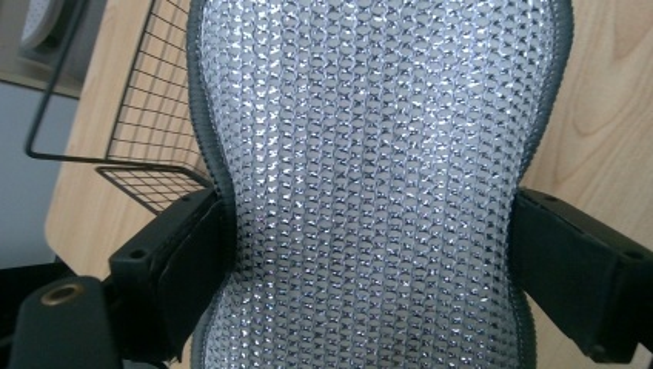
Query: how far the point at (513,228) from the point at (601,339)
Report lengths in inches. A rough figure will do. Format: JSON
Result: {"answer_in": 1}
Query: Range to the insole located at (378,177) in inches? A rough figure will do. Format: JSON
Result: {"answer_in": 3}
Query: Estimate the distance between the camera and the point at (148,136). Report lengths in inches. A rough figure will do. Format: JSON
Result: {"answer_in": 13}
